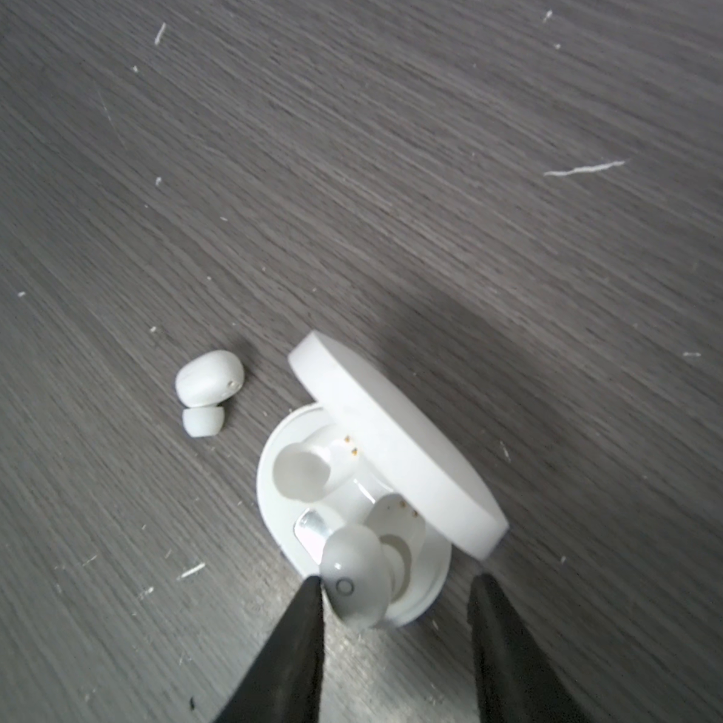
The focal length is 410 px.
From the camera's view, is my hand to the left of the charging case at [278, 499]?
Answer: Nope.
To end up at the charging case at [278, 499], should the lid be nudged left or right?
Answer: Left.
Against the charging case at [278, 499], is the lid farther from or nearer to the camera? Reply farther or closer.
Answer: Closer.
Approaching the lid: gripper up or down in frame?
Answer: Up.
